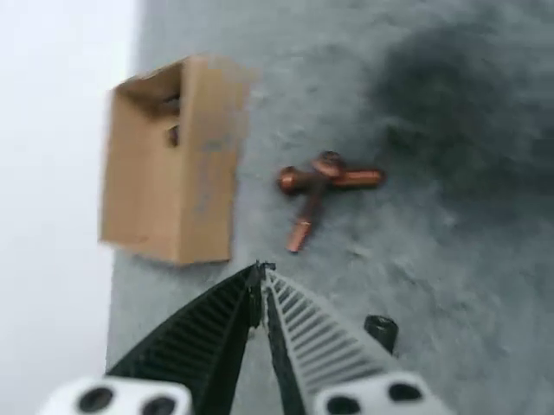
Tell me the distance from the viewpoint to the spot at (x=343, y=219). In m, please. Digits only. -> 0.243
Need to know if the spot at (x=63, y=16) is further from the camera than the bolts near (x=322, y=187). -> yep
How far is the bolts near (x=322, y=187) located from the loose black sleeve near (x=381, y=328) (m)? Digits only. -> 0.087
